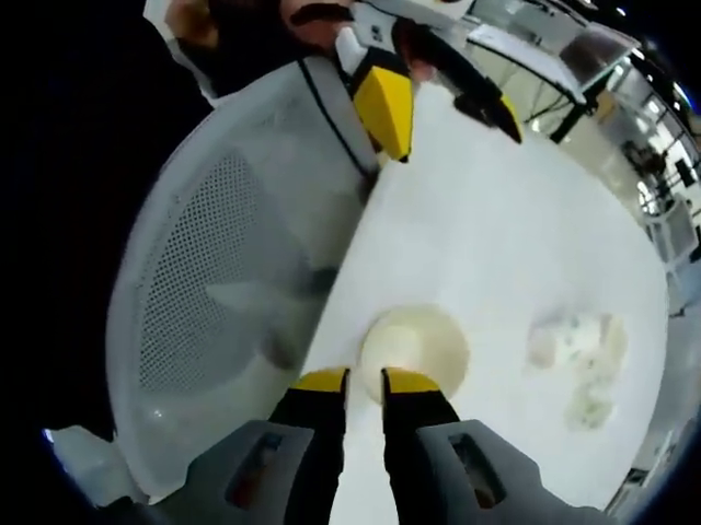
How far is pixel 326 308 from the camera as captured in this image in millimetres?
231

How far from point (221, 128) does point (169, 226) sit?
3.20 inches

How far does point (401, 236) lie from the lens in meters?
0.26

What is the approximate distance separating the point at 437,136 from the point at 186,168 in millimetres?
335

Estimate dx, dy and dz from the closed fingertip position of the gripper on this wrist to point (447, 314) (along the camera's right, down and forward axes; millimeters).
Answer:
(79, -4, 106)

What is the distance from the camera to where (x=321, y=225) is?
0.801 feet

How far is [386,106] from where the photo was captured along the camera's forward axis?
0.09 metres

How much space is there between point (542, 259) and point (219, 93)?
93.5cm

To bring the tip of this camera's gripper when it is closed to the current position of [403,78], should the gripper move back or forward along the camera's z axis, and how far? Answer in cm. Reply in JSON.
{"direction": "back", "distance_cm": 4.2}

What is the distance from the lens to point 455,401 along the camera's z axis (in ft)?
0.68

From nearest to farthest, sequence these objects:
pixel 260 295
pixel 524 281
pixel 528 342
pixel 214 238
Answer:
pixel 214 238, pixel 260 295, pixel 528 342, pixel 524 281

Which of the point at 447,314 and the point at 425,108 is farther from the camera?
the point at 425,108

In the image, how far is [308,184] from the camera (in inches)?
8.48

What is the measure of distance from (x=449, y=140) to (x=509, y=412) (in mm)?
394

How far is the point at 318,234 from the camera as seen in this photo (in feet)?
0.80

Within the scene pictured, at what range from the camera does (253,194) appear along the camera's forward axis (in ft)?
0.56

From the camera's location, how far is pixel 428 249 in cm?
25.4

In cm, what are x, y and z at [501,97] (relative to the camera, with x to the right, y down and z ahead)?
(11.9, -14.5, 13.3)

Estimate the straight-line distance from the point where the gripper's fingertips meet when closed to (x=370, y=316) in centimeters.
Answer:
10.3

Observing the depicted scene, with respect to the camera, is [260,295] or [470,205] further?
[470,205]

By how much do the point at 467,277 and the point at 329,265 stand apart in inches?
6.22

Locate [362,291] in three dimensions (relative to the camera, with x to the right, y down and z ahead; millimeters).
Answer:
(0, 26, 238)

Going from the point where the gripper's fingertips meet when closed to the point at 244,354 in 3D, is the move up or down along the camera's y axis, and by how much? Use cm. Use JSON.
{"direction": "down", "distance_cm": 3.0}

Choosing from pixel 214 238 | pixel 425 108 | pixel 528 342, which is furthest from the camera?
pixel 425 108

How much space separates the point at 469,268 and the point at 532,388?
0.19 meters

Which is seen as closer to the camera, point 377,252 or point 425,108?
point 377,252

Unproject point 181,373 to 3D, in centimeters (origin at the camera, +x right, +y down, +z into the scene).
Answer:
(-14.5, 8.6, 12.9)
